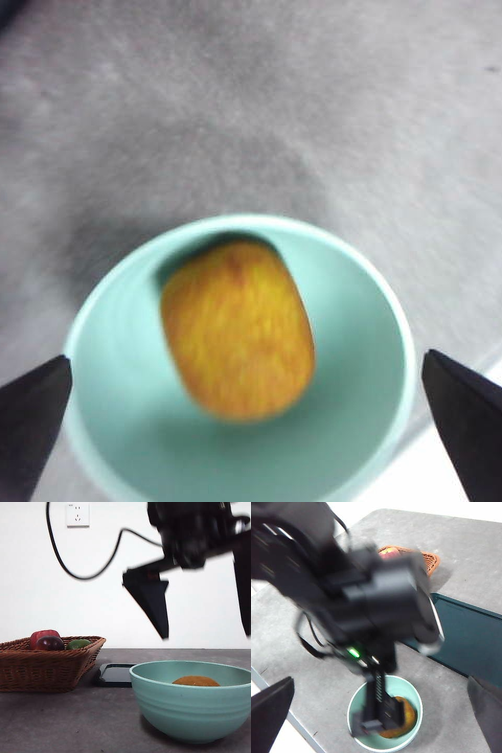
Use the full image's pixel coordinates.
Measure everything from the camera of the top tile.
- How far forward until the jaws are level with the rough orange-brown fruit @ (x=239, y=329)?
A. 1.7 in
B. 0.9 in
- A
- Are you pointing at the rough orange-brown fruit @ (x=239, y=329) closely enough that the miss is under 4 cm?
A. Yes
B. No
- A
